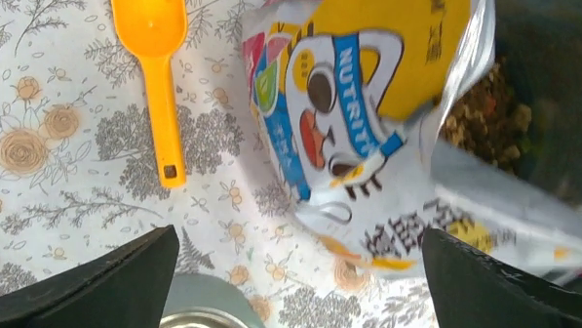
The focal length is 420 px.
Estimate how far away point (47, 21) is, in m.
0.367
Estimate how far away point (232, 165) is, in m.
0.406
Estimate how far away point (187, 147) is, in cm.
39.6
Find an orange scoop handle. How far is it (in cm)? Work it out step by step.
Position in the image: (157, 67)
Edge pixels: (154, 57), (172, 187)
Size in pixels = sqrt((172 - 154)^2 + (187 - 57)^2) = 131 px
Actual size: about 11.2 cm
Depth = focal length * actual size / size in pixels = 420 * 11.2 / 131 = 35.9 cm
